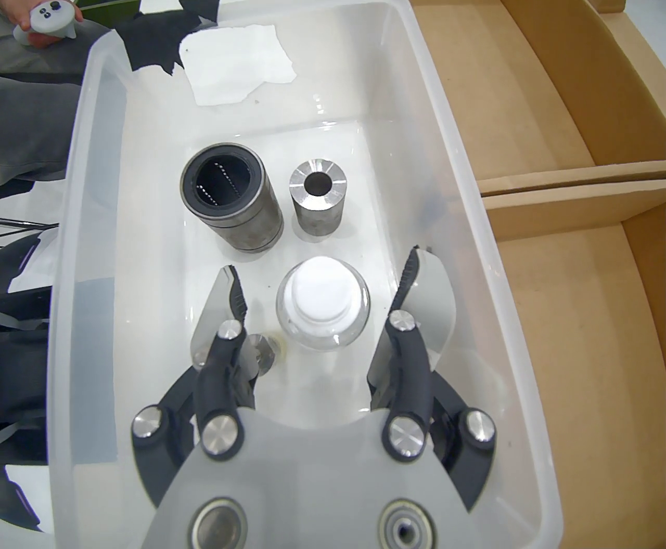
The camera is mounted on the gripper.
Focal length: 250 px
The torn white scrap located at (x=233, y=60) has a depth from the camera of 0.167 metres.
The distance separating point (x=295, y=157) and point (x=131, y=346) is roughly 0.190 metres.
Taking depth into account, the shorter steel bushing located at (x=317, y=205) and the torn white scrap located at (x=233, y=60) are 0.121 metres apart.
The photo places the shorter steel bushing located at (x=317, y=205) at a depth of 0.160 metres.
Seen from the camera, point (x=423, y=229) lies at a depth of 0.154 metres.
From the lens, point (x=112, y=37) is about 0.138 metres away.
